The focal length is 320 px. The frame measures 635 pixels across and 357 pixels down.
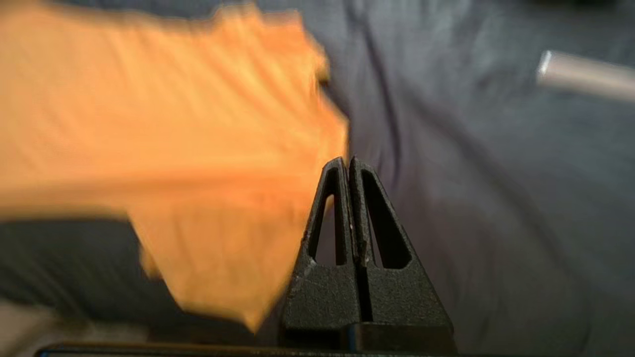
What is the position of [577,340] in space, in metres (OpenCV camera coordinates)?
(0.219, 0.136, 0.267)

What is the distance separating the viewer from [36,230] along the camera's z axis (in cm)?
33.9

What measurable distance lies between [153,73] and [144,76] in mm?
14

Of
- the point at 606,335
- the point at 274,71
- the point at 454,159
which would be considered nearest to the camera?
the point at 606,335

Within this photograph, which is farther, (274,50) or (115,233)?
(274,50)

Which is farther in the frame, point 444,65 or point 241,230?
point 444,65

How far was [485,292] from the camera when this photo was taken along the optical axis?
0.278 meters

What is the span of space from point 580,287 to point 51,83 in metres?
0.662

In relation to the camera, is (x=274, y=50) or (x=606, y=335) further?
(x=274, y=50)

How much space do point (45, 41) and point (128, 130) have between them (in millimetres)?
292

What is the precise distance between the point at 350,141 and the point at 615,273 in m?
0.278

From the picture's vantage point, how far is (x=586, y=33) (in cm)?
62.4

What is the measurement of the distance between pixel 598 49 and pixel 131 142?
78.5cm

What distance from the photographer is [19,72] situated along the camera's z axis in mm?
451

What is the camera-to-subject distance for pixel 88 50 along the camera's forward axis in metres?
0.503

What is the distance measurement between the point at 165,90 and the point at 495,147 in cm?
43.6

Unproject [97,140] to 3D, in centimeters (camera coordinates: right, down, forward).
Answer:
(-26.2, -4.7, 37.5)

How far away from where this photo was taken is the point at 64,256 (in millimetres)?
332

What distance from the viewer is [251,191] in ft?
1.074

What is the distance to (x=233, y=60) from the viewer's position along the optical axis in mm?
503

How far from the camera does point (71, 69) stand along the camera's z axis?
0.463 metres

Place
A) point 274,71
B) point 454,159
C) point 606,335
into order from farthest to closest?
point 274,71
point 454,159
point 606,335

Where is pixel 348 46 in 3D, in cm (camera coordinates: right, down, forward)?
(5.2, -23.8, 56.7)
